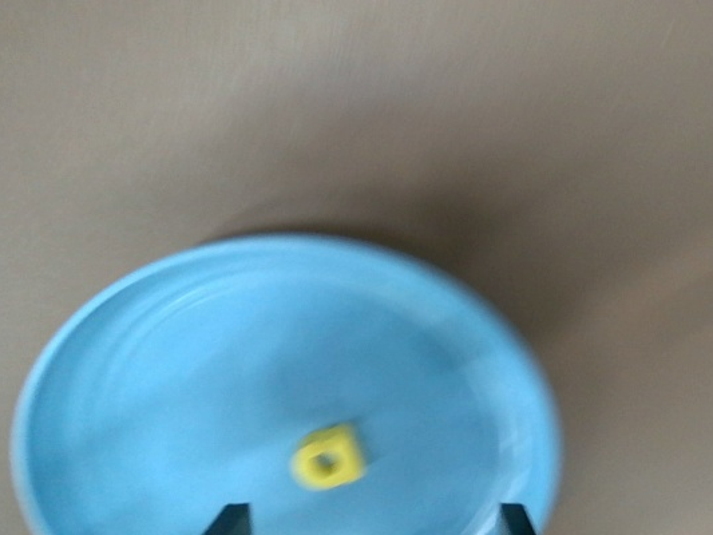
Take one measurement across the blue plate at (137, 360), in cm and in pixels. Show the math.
Real size ≈ 19.1 cm
Opposite edges: (11, 438), (557, 438)
Size in the image = 557 - 11 = 546 px
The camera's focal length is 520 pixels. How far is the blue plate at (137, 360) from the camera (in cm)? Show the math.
Depth = focal length * real size / size in the image = 520 * 19.1 / 546 = 18.2 cm
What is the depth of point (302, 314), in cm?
18.7
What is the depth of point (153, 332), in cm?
18.3
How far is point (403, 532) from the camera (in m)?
0.227
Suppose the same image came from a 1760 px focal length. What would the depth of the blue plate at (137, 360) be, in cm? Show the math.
Depth = focal length * real size / size in the image = 1760 * 19.1 / 546 = 61.6 cm
